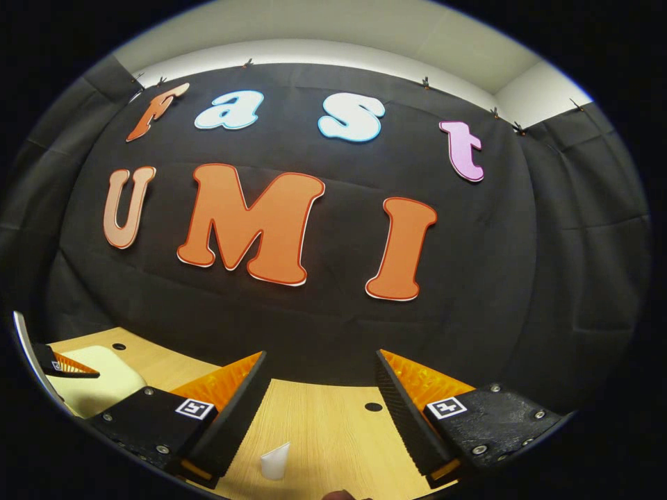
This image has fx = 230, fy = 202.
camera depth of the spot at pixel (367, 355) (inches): 22.8
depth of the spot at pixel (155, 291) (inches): 19.3
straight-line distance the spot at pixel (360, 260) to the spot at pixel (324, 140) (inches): 15.0
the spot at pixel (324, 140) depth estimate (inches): 21.6
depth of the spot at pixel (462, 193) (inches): 23.6
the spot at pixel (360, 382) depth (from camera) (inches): 23.7
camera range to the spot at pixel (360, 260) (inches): 21.6
